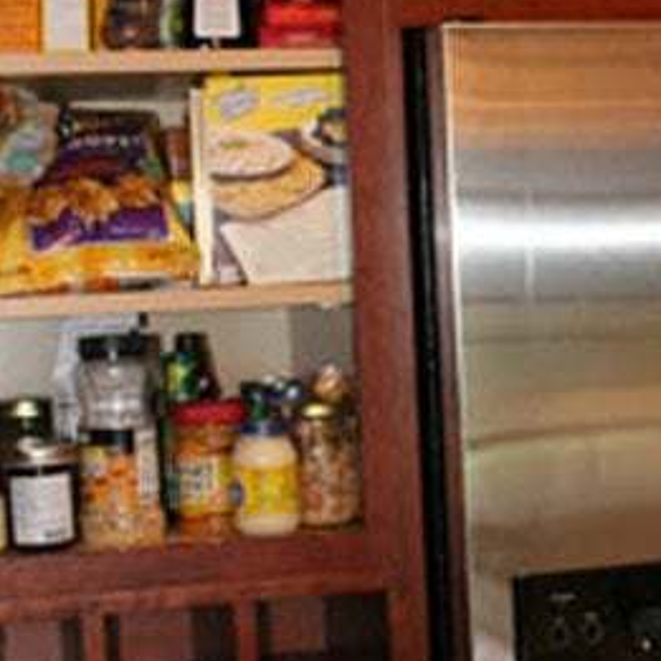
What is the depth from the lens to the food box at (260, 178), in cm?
184.6
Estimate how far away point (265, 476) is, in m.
1.835
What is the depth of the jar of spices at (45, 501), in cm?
177.1
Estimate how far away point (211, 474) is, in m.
1.857
